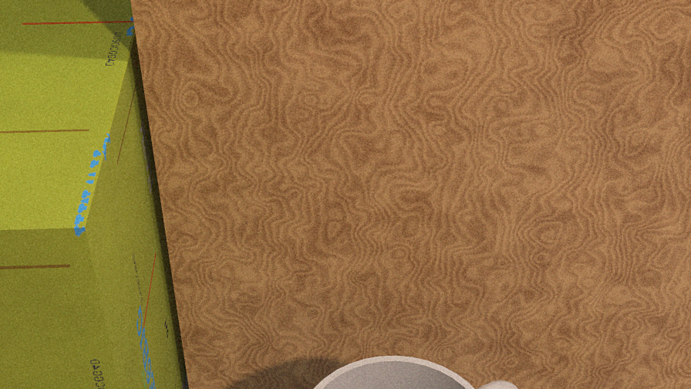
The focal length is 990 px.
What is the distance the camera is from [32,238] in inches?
12.36

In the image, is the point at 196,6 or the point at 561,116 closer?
the point at 196,6

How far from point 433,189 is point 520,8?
3.62 inches

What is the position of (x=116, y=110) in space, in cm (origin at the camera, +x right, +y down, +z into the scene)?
(-8.5, -3.1, 36.8)

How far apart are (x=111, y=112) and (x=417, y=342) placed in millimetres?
205

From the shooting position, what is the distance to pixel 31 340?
342 millimetres

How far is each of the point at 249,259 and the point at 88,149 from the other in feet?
0.424

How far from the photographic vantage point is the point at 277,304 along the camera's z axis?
0.474 meters

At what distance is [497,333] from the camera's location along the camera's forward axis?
0.486 meters

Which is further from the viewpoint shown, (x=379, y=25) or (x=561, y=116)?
(x=561, y=116)

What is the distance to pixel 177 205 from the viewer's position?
43.6cm

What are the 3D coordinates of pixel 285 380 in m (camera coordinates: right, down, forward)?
(-0.031, 0.096, 0.507)

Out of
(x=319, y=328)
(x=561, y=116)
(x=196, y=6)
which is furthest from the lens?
(x=319, y=328)

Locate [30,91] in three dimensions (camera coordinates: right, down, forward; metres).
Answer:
(-0.120, -0.039, 0.374)

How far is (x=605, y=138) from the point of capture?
41.4 centimetres

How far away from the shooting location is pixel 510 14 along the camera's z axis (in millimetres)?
378

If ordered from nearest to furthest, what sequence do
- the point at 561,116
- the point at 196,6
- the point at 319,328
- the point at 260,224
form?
1. the point at 196,6
2. the point at 561,116
3. the point at 260,224
4. the point at 319,328

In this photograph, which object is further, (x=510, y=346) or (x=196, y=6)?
(x=510, y=346)

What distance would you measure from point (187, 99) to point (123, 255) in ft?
0.233

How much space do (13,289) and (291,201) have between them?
0.141m

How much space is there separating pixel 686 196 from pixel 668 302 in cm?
6.5

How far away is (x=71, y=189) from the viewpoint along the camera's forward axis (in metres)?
0.326

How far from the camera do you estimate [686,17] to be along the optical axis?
379 mm
